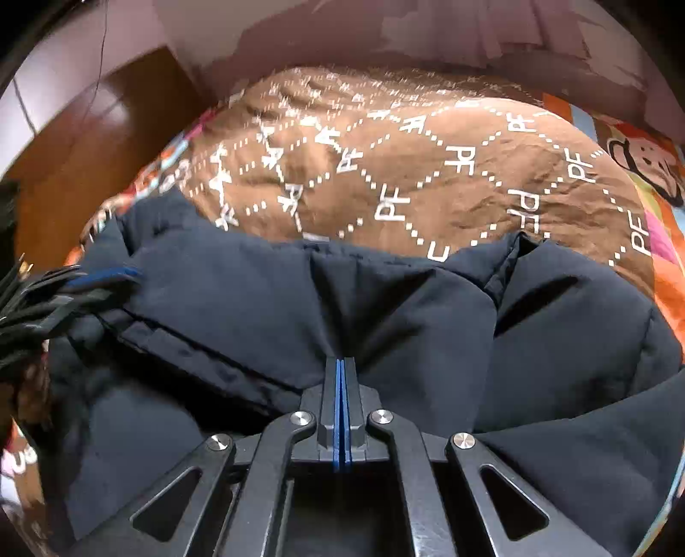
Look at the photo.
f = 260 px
farther of the dark padded jacket at (385, 317) and the surface at (325, 127): the surface at (325, 127)
distance the surface at (332, 344) to the dark padded jacket at (385, 317): 29 millimeters
range to the surface at (414, 446): 64 millimeters
the surface at (314, 210) behind the surface at (494, 332) (depth): 120 millimeters
the surface at (516, 207) distance from lens: 144 millimeters
depth reading for the surface at (332, 344): 126 millimeters
